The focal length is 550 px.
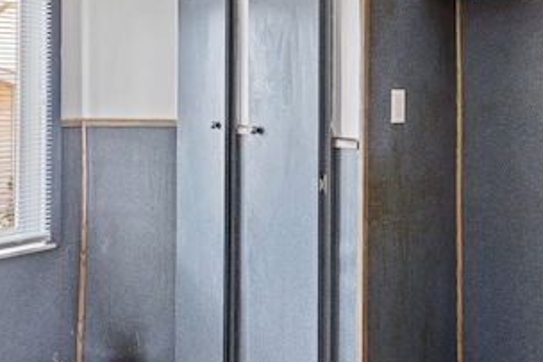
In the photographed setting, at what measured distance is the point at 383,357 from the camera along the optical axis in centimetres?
200

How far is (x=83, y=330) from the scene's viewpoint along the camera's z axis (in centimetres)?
289

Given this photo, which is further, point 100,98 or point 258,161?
point 100,98

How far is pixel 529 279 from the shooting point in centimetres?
206

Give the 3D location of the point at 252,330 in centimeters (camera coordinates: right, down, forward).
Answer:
(-7, 59, 233)

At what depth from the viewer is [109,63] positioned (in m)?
2.72

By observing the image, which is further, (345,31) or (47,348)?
(47,348)

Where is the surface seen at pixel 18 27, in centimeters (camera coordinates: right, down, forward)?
(-116, -71, 257)

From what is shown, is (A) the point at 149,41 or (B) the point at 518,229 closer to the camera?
(B) the point at 518,229

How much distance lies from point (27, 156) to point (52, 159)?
108 millimetres

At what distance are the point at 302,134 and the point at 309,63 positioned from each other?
10.3 inches

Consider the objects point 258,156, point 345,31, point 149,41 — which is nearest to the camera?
point 345,31

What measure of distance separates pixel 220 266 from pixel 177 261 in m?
0.35

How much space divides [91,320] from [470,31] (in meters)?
2.22

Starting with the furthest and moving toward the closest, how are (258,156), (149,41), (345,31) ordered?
1. (149,41)
2. (258,156)
3. (345,31)

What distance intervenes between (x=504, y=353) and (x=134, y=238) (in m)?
1.73

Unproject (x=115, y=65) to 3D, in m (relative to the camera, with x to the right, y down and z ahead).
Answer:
(-0.76, -0.58, 2.72)

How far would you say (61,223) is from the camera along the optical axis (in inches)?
109

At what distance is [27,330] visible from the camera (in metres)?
2.73

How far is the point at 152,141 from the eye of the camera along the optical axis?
2754mm

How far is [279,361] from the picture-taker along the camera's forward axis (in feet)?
7.22

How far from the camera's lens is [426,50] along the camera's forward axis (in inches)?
79.4

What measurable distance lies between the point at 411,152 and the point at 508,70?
1.61 feet
